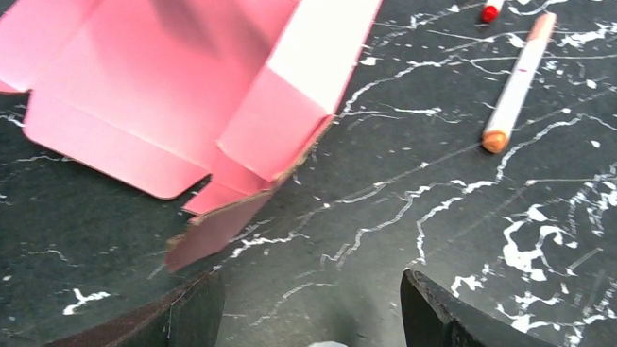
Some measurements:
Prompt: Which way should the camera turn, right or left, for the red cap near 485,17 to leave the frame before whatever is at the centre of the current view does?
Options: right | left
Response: left

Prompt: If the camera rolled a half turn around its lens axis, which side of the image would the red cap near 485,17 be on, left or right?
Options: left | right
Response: left

